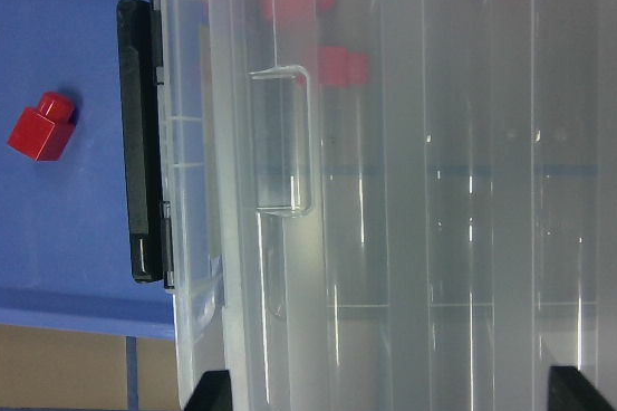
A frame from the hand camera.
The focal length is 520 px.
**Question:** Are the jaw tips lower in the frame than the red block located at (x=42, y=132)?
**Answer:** yes

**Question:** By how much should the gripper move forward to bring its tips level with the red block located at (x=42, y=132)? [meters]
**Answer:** 0.292 m

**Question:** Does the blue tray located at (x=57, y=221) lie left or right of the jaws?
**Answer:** left

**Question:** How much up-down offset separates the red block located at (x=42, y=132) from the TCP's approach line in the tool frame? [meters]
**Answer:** up 0.077 m

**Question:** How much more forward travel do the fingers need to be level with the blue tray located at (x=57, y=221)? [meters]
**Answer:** 0.319 m

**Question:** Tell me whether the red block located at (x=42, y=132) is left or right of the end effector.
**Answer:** left

